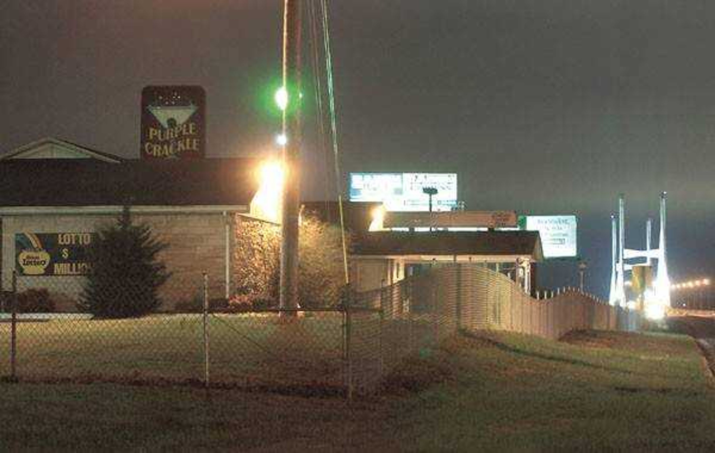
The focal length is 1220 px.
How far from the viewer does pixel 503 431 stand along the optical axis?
1331 centimetres

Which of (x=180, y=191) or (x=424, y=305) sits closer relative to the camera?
(x=424, y=305)

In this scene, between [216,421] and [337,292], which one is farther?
[337,292]

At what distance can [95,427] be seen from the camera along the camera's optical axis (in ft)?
41.5

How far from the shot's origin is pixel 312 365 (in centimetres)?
1841

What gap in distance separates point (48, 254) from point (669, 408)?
2492 centimetres

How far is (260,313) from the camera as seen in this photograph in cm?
3231

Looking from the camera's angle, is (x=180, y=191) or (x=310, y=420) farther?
(x=180, y=191)

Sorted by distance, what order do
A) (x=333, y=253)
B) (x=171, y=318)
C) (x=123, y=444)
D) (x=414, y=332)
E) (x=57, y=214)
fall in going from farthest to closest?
(x=333, y=253)
(x=57, y=214)
(x=171, y=318)
(x=414, y=332)
(x=123, y=444)

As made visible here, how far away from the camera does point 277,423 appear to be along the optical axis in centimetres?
1378

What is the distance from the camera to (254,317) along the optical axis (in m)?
30.0

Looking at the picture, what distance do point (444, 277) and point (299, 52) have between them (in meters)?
5.78

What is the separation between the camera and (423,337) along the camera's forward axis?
21312 mm

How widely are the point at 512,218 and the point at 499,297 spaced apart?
130 ft

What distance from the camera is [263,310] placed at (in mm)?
16203

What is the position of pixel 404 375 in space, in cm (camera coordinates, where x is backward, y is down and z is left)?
(-1838, 225, -71)

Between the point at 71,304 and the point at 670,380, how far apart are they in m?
20.1

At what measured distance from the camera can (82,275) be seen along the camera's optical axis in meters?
37.0

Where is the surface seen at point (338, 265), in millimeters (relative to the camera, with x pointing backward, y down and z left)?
(-44406, 1427, 708)

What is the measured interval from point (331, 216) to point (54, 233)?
73.0 ft

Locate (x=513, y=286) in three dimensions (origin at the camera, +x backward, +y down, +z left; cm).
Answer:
(-3206, 158, -409)

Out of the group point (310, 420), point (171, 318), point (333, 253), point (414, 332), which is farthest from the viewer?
point (333, 253)

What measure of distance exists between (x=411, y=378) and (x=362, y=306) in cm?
146
